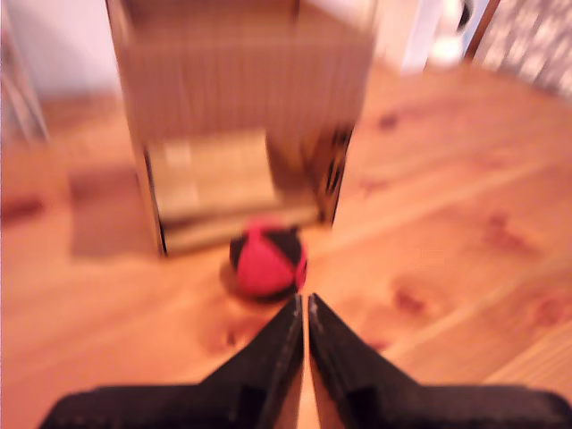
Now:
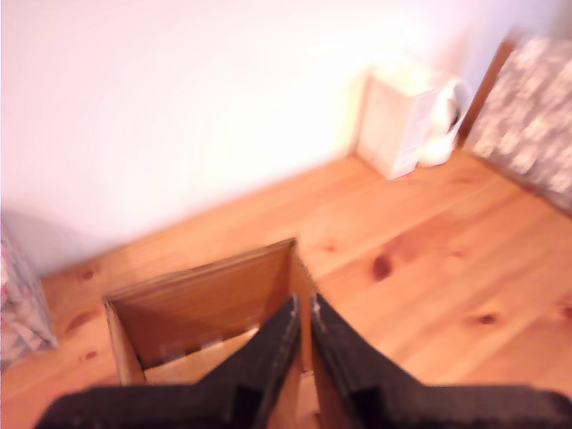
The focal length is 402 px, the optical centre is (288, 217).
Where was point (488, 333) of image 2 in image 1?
[490, 181]
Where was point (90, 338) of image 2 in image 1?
[84, 144]
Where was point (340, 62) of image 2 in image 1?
out of view
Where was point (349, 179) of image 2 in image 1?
hidden
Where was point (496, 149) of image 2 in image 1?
[504, 62]
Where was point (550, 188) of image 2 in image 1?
[559, 91]
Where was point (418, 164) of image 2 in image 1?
[427, 69]
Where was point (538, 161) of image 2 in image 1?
[545, 66]
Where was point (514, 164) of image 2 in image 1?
[522, 73]
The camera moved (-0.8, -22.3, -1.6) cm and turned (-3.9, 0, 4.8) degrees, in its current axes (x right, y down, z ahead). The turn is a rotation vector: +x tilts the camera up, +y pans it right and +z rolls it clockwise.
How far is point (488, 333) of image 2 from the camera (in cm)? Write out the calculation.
Same point in image 1: (490, 181)
Lens distortion: small
Without the rotation = (490, 181) rotated by (3.9, 0, -4.8) degrees = (487, 136)
Parallax in y = 136 - 333 = -197 px
Pixels from centre = 136 - 217 = -81 px
Depth = (focal length · move down - pixels from centre · move ahead) / parallax = (402 · (-22.3) - (-81) · (-1.6)) / (-197) = (-8964.6 - 129.6) / (-197) = -9094.2 / (-197) = 46.2 cm
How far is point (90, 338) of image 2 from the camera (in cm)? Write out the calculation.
Same point in image 1: (84, 144)
Lens distortion: small
Without the rotation = (84, 144) rotated by (3.9, 0, -4.8) degrees = (75, 133)
Parallax in y = 133 - 338 = -205 px
Pixels from centre = 133 - 217 = -84 px
Depth = (focal length · move down - pixels from centre · move ahead) / parallax = (402 · (-22.3) - (-84) · (-1.6)) / (-205) = (-8964.6 - 134.4) / (-205) = -9099 / (-205) = 44.4 cm
